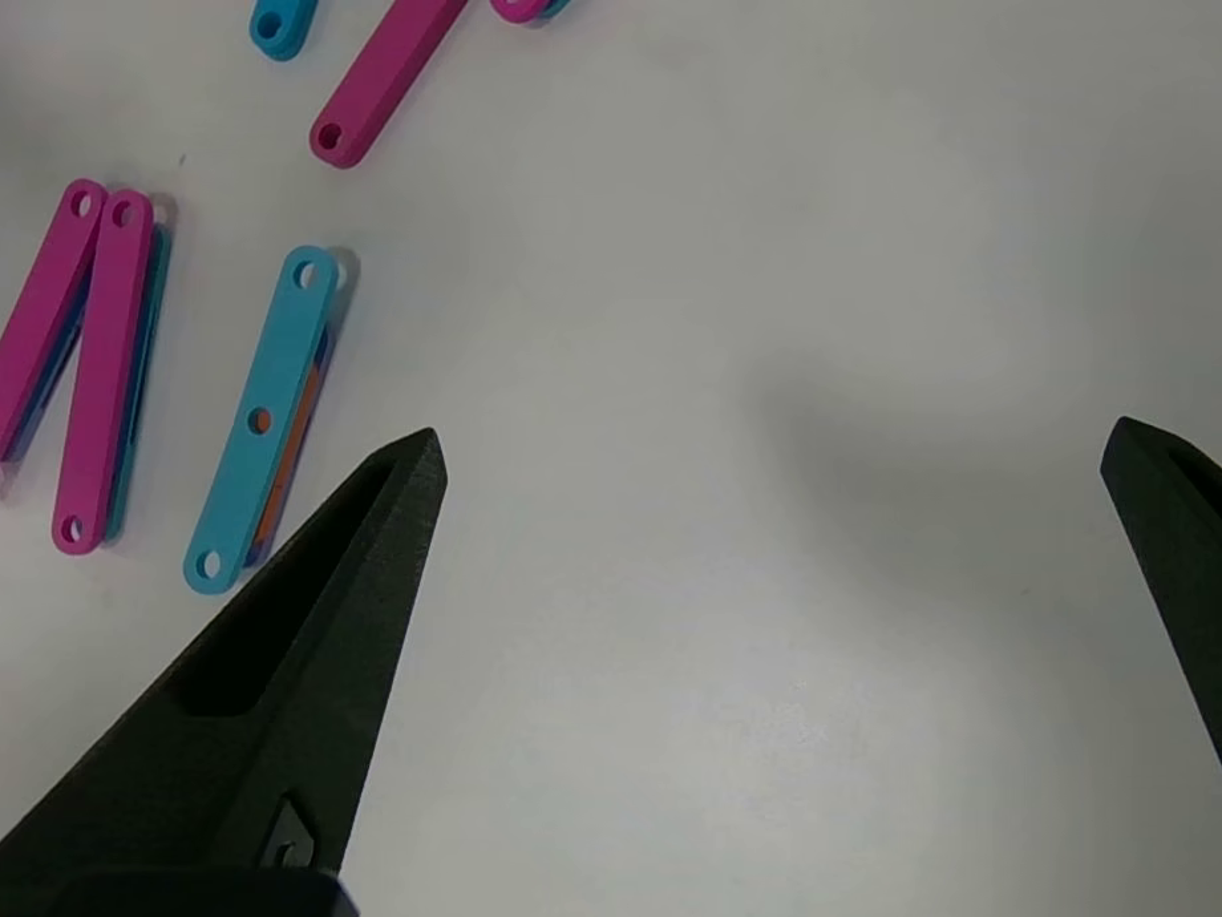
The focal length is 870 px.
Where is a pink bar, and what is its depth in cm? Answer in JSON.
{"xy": [125, 227], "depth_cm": 30.0}
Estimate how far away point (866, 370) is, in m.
0.24
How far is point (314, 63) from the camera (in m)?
0.30
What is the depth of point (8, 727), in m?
0.32
